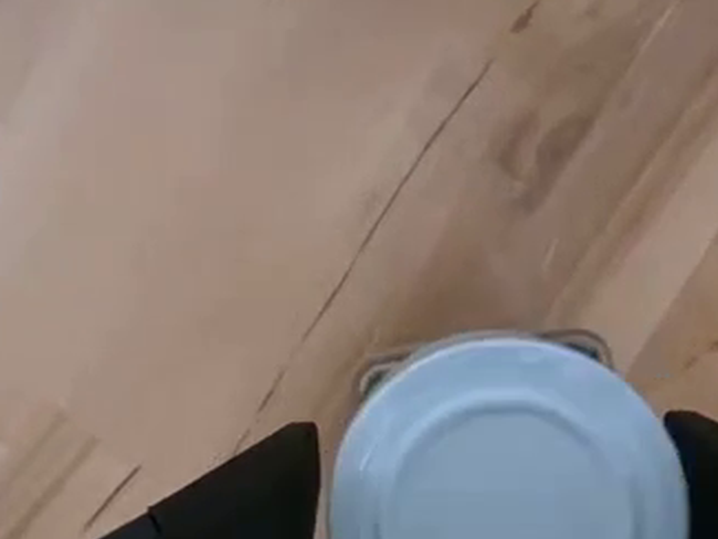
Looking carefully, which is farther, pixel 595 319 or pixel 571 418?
pixel 595 319

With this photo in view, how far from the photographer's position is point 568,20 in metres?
0.196

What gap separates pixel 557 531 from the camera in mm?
85

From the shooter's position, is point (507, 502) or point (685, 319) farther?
point (685, 319)

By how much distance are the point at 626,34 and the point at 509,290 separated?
3.00 inches

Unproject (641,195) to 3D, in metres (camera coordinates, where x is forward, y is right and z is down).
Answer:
(0.190, 0.077, -0.020)

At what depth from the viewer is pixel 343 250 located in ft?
0.655

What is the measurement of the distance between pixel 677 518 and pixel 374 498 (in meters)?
0.038

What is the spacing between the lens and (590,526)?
0.084m

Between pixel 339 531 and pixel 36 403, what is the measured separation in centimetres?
14.8

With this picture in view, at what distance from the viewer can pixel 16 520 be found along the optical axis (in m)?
0.207

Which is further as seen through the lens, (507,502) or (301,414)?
(301,414)

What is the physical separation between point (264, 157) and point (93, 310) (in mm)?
64

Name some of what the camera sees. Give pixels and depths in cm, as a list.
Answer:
- white-lidded jar [507, 502]: 8.6 cm

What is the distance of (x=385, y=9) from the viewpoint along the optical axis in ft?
0.663

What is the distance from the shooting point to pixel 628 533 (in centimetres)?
8.4

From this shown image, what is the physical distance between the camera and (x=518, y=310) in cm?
19.3

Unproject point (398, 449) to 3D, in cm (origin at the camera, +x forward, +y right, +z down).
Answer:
(8.8, 0.5, 2.3)
